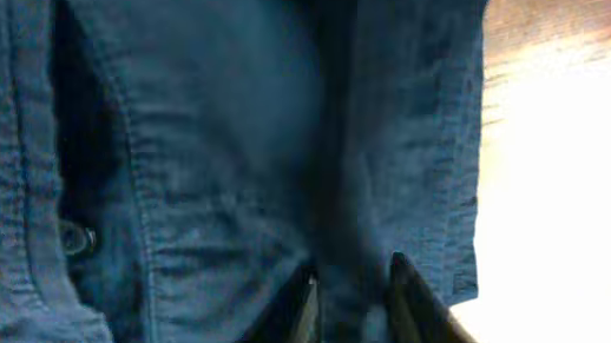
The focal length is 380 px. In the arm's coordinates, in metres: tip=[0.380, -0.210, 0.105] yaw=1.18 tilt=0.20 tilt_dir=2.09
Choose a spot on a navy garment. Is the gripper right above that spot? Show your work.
Navy garment: at (164, 65)
Where the gripper would land: (331, 138)
Offset right in the image ~ -0.078 m
Offset up in the image ~ 0.040 m
Image right, in the arm's axes = (cos(yaw), sin(yaw)) = (cos(1.18), sin(1.18)) = (0.381, 0.925)
Image up, in the arm's axes = (-sin(yaw), cos(yaw)) = (-0.925, 0.381)
Move = offset right * image right + offset up * image up = -0.078 * (0.381, 0.925) + 0.040 * (-0.925, 0.381) = (-0.067, -0.057) m
New position = tip + move = (0.380, -0.210) + (-0.067, -0.057) = (0.313, -0.267) m
Length of the move = sqrt((-0.067)**2 + (-0.057)**2) = 0.088 m
Lined up (within 0.02 m)? 0.088 >= 0.02, so no
